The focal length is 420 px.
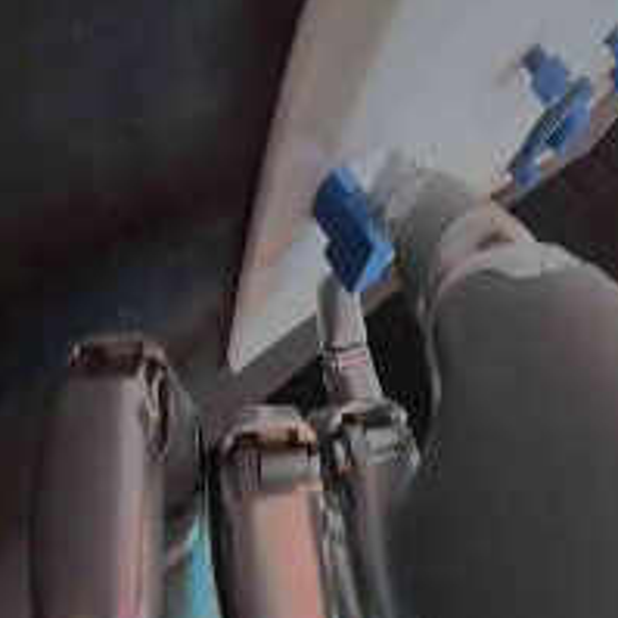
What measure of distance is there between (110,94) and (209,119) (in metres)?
0.02

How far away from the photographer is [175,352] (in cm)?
14.8

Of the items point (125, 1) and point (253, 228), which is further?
point (253, 228)

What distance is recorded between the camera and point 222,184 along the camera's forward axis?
0.10 metres

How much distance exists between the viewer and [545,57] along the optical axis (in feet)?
0.35

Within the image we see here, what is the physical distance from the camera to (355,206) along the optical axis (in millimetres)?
115

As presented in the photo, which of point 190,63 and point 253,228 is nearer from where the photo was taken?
point 190,63

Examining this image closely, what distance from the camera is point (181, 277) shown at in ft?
0.40

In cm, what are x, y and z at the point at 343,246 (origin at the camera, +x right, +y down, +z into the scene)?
(0.9, -1.4, 11.9)

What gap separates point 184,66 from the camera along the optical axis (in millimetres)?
73

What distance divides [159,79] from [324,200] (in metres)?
0.06

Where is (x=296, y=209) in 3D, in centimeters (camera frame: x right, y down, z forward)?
(-0.4, -2.3, 12.5)

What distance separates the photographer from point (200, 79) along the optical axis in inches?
3.06

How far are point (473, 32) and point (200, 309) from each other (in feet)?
0.34

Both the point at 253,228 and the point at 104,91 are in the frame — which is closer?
the point at 104,91

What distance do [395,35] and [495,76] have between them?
0.06 meters

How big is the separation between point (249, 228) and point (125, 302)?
3.8cm

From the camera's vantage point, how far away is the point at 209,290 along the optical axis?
5.36 inches

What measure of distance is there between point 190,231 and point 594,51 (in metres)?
0.24

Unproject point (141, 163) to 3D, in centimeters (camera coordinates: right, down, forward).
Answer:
(-3.5, -2.3, 8.3)

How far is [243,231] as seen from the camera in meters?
0.13
